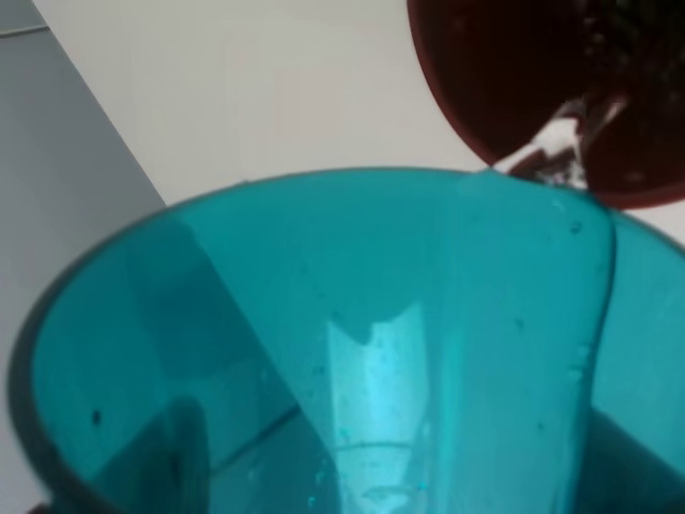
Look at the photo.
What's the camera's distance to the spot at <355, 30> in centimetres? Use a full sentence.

Along the camera's viewing axis, the spot at <355, 30> is 26.9 cm out.

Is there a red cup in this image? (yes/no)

Yes

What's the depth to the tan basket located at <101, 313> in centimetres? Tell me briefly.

No tan basket in view, so I can't say.

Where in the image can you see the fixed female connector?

This photo doesn't show any fixed female connector.

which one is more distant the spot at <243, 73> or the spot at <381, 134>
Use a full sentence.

Between the spot at <243, 73> and the spot at <381, 134>, the one lying at greater depth is the spot at <243, 73>.

